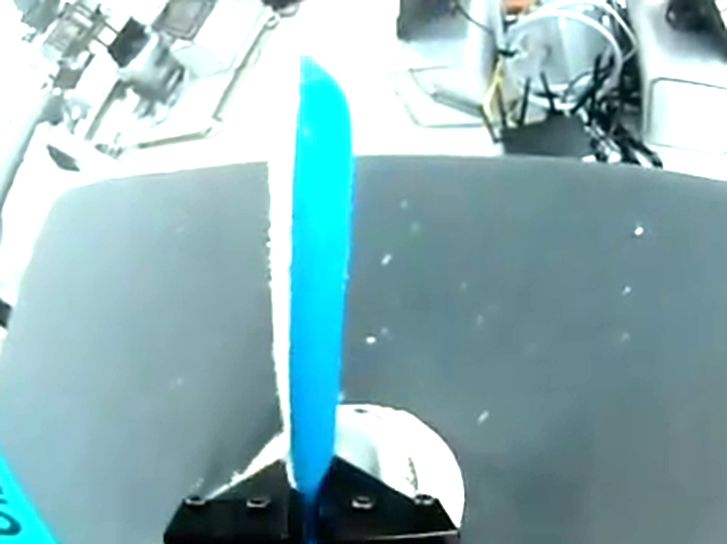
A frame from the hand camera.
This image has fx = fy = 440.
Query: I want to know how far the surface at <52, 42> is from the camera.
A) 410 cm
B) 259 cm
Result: B
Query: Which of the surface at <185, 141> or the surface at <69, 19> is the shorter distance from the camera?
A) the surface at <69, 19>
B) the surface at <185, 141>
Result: B
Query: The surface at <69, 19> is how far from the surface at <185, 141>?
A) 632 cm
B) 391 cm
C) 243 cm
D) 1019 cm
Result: C
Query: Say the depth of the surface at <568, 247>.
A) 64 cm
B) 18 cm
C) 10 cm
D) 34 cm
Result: B
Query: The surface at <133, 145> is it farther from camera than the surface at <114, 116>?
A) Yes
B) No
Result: B
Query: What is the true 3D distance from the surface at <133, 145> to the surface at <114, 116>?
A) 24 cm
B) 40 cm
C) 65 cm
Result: C
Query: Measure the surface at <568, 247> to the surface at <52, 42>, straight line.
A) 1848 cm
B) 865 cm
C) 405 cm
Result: C
